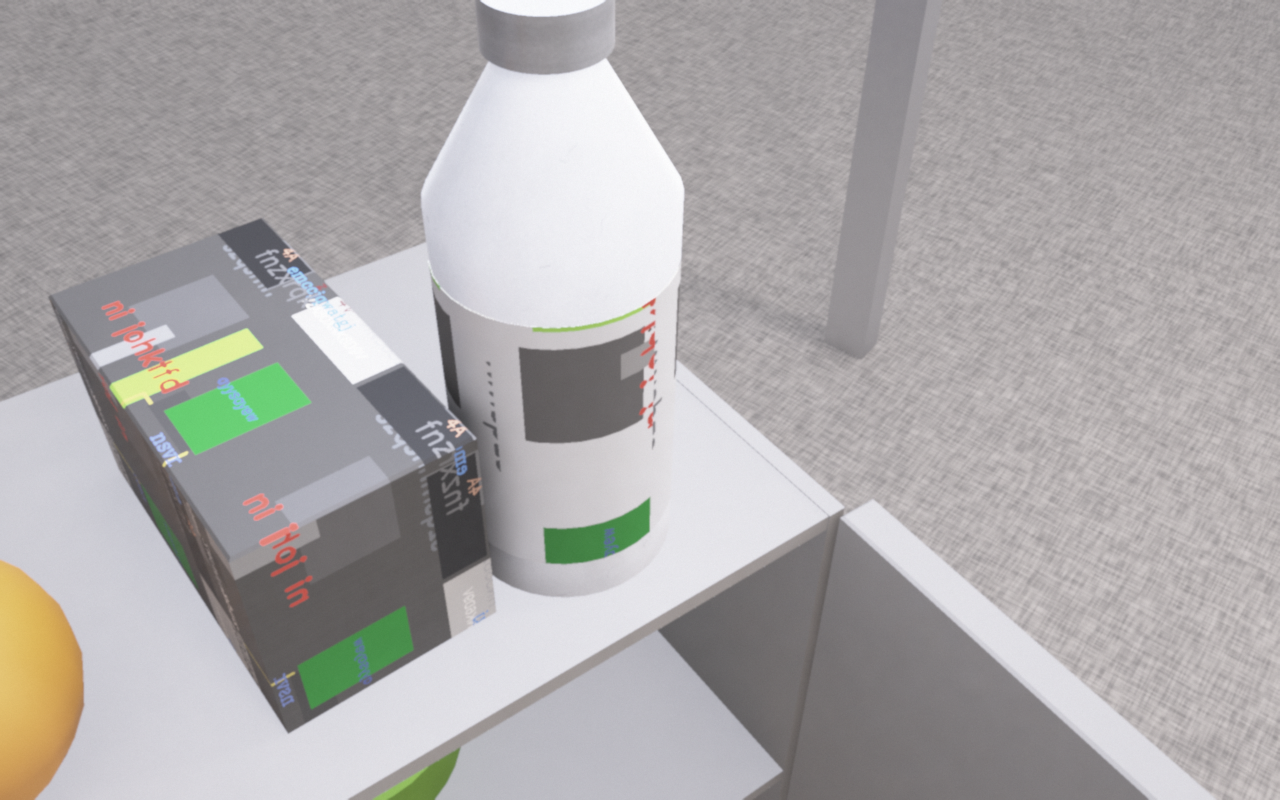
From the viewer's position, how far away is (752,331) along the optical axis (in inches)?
90.98

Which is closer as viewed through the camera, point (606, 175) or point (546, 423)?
point (606, 175)

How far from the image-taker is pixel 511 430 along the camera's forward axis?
0.984ft

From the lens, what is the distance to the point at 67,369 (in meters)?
2.204

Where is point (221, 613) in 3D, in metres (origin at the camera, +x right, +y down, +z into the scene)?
(-0.111, 0.057, 0.315)

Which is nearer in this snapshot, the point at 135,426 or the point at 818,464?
the point at 135,426

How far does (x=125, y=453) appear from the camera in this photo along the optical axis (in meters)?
0.340

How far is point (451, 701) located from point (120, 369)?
0.402ft

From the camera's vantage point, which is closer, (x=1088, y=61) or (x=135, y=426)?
(x=135, y=426)

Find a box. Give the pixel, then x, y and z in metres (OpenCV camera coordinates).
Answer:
(285, 463), at (-0.085, 0.015, 0.283)

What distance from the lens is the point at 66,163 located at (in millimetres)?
2730

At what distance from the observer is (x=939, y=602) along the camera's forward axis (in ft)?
1.126

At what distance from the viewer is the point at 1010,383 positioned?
2.207m

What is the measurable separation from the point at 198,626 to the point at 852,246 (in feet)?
6.163

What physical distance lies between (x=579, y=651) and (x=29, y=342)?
225.3cm

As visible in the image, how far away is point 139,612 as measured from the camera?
13.27 inches

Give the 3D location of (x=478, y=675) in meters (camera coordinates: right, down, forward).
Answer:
(-0.044, 0.075, 0.323)

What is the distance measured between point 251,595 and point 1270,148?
10.170 ft
